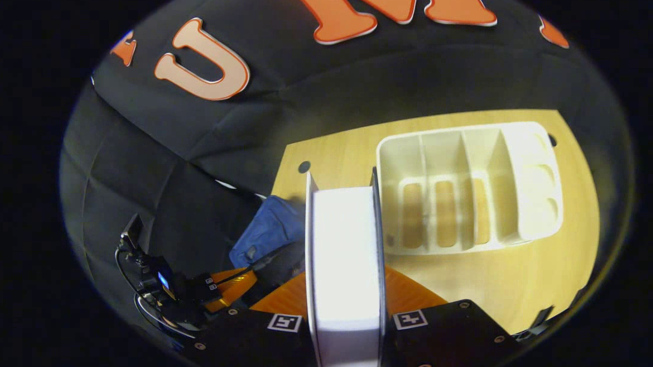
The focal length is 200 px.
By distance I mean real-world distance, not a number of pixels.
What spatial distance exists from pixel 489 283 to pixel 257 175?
99.3 cm

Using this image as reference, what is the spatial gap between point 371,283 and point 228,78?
511mm

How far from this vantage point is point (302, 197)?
0.644m

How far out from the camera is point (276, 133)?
65.5cm

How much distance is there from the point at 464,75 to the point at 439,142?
20.4 centimetres

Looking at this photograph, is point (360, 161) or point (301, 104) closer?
point (301, 104)

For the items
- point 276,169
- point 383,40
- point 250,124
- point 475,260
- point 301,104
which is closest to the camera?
point 383,40

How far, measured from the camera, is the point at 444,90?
13.80 inches

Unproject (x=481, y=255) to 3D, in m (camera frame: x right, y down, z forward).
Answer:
(0.336, 0.182, 0.296)

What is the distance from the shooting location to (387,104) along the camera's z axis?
0.458 meters

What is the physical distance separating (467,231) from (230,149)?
32.82 inches

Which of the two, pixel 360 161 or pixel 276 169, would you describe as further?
pixel 276 169

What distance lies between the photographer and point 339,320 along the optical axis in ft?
0.259

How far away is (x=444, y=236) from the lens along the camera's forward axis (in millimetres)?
366

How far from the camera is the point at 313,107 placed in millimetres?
510

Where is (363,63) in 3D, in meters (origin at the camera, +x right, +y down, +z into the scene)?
(0.069, -0.277, 0.317)

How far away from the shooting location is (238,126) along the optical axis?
0.588 meters

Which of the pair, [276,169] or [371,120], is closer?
[371,120]

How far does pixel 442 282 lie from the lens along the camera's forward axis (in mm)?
319

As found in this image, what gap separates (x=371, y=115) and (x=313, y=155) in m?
0.280

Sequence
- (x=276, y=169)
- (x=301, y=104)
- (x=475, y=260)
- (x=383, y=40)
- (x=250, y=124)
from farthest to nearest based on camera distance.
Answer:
(x=276, y=169) > (x=250, y=124) > (x=301, y=104) > (x=475, y=260) > (x=383, y=40)

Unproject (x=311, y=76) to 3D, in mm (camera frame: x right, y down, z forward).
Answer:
(-38, -270, 368)

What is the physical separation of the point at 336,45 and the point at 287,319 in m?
0.415
